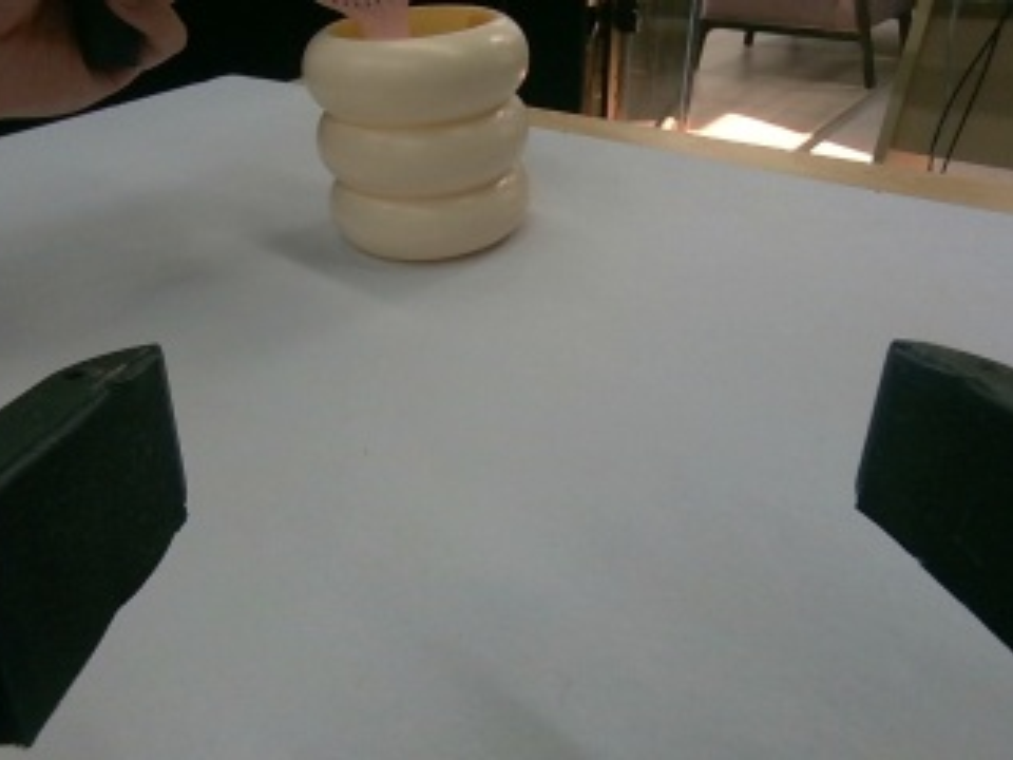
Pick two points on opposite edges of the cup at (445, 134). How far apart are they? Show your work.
True size ~ 9.7 cm
Endpoints: (318, 134), (527, 134)
Size in the image = 527 - 318 = 209 px
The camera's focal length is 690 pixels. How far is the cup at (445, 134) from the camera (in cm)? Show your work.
Distance from the camera = focal length * true size / size in the image = 690 * 9.7 / 209 = 32.0 cm
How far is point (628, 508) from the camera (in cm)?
20.4
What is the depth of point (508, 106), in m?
0.312
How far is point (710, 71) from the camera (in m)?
3.286
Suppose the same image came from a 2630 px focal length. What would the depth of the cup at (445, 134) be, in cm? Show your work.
Distance from the camera = focal length * true size / size in the image = 2630 * 9.7 / 209 = 122.1 cm
